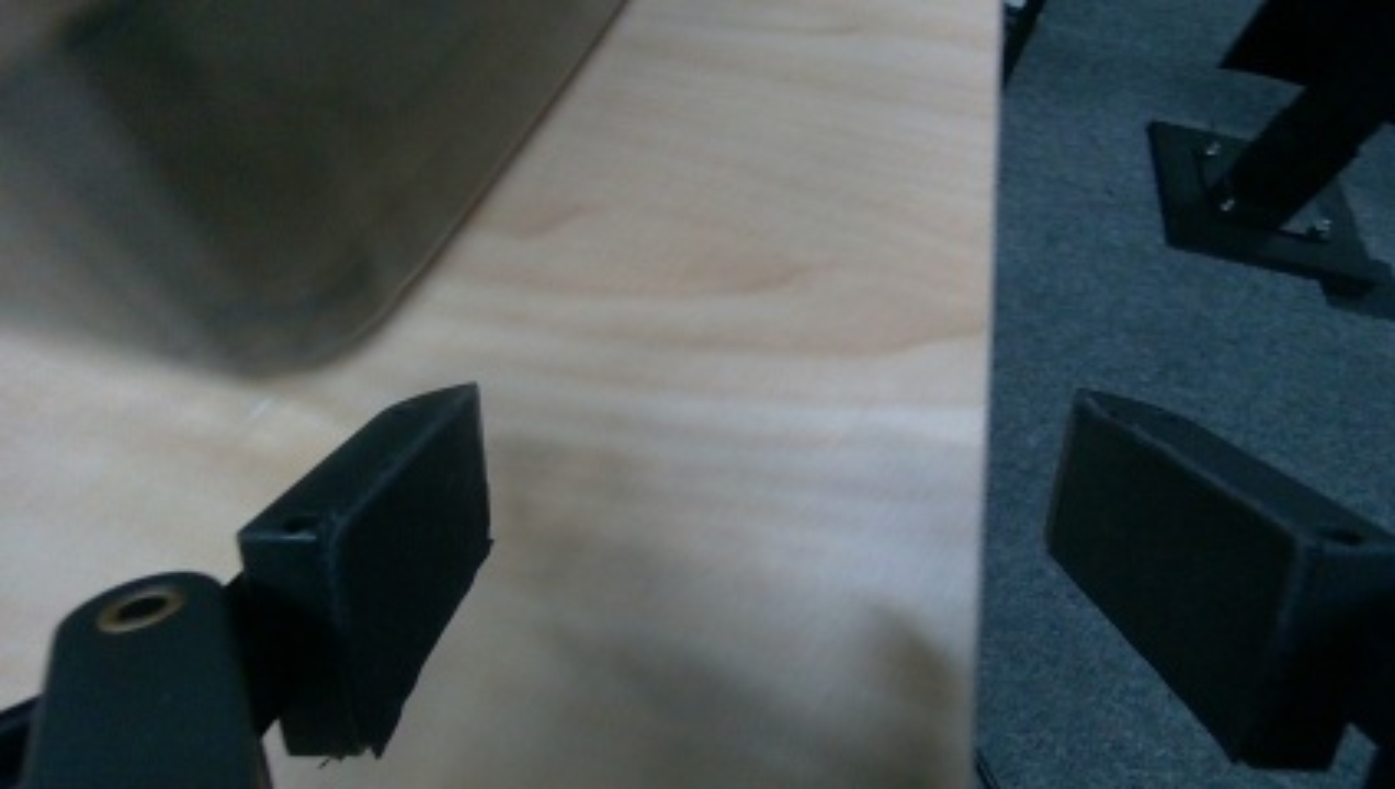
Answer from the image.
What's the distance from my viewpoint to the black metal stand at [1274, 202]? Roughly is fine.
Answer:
I'd estimate 44 in.
